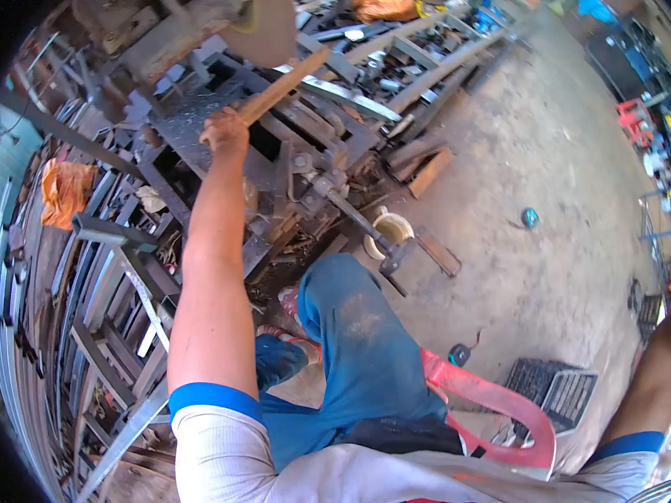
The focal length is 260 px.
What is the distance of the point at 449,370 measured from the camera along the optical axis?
1.345ft

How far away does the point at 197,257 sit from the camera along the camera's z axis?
9.38 inches

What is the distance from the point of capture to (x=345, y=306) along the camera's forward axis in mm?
403

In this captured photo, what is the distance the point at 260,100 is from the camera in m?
0.482

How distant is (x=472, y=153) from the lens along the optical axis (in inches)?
37.67

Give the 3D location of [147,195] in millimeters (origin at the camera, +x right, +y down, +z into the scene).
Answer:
(-735, -215, 788)

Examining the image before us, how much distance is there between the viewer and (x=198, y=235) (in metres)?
0.252

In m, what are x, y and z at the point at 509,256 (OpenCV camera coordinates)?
(0.741, 0.020, 0.925)

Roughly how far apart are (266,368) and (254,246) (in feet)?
1.100

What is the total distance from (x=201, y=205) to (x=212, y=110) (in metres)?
0.421

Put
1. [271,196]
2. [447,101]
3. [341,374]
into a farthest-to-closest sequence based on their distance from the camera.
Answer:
[447,101] > [271,196] > [341,374]

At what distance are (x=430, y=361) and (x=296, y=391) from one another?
2.052ft

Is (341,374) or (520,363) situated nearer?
(341,374)

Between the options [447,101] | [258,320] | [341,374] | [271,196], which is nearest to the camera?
[341,374]

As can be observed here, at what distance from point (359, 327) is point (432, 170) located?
76.6cm

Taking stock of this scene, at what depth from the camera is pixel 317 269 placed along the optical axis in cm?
43.6

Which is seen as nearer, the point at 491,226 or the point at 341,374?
the point at 341,374

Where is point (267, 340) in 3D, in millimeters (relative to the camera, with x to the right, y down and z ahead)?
(-222, 284, 775)

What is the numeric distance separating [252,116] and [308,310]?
1.425ft

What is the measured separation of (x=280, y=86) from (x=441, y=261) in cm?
79.3

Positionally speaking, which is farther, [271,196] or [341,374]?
[271,196]

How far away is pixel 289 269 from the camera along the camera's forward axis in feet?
2.925

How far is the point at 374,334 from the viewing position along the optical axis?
15.98 inches
